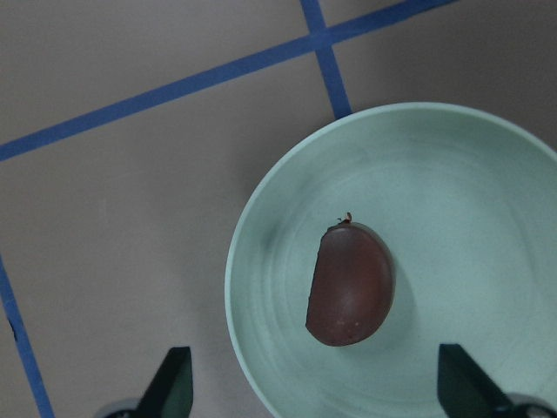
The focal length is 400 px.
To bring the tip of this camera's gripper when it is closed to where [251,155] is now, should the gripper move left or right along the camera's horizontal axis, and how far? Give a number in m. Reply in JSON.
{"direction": "left", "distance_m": 0.030}

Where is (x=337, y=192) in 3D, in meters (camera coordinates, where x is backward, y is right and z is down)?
(-0.229, 0.031, -0.009)

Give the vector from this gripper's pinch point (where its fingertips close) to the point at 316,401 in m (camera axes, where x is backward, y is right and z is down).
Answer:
(-0.072, 0.008, 0.054)

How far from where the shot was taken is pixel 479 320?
0.227 m

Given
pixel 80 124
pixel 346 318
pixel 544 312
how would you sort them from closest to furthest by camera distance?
pixel 346 318 < pixel 544 312 < pixel 80 124

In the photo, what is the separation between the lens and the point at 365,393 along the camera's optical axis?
0.774ft

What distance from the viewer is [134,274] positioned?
0.252 m

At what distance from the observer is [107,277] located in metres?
0.254

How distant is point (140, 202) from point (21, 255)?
0.089m

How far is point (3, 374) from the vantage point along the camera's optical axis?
0.268 metres

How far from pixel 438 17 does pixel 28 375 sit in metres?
0.337

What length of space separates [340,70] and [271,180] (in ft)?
0.251

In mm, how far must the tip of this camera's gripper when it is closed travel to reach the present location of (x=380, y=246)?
67

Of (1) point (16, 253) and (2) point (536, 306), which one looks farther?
(1) point (16, 253)

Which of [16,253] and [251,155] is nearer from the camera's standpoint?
[251,155]

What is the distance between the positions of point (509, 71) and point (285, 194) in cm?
14.0

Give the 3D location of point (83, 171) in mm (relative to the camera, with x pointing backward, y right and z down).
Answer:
(-251, -124, -23)

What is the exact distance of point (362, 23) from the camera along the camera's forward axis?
0.226 m

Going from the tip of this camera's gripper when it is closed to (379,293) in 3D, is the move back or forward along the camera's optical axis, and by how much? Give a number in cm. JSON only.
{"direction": "forward", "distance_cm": 3.5}

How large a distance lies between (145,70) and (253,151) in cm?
8.1

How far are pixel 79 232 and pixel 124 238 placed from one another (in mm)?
30

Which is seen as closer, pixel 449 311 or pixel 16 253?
pixel 449 311

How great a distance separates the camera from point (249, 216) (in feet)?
0.706

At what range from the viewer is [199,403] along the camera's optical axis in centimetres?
25.4

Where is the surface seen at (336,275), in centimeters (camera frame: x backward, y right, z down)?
(-19.5, 2.6, 3.3)

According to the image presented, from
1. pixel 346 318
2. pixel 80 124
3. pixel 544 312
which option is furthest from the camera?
pixel 80 124

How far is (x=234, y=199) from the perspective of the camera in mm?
241
